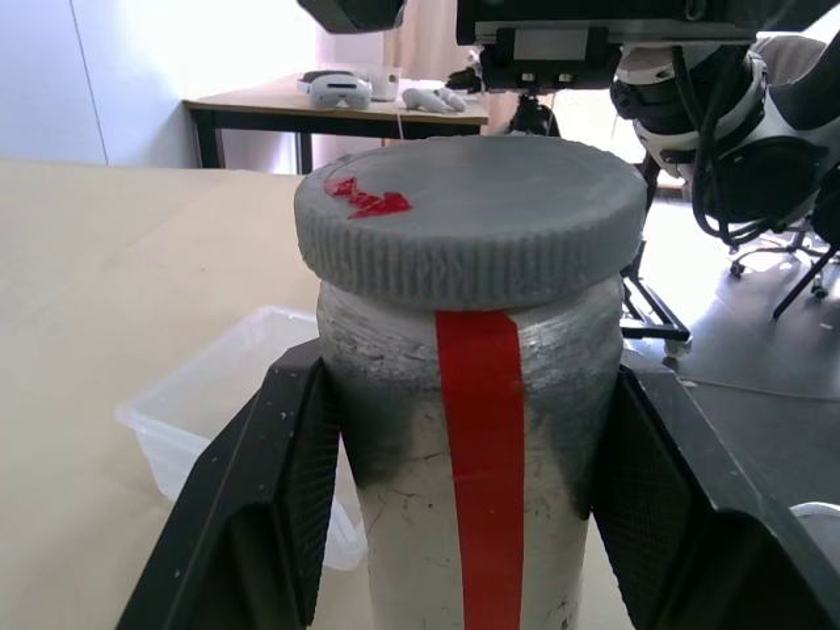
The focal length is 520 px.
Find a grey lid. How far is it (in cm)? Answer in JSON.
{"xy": [517, 219], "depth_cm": 6.1}
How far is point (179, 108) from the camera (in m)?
1.16
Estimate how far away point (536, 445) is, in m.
0.07
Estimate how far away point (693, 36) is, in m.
0.11
